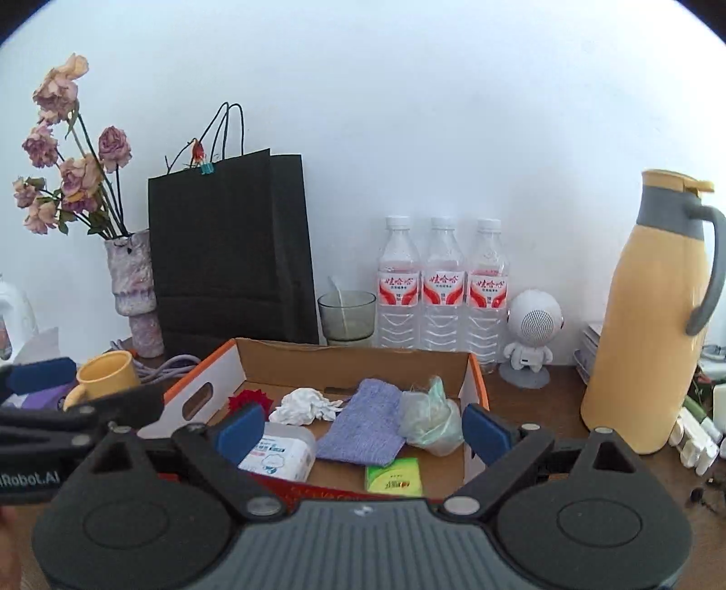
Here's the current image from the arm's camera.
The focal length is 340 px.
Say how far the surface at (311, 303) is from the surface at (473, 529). Estimated: 19.8 inches.
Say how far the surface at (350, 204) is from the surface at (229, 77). Estimated: 13.0 inches.
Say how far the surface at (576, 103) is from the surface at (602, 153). Estimated: 3.3 inches.
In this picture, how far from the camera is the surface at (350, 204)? Roughly 18.9 inches from the viewpoint.
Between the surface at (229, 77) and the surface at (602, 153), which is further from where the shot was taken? The surface at (229, 77), it's more distant.
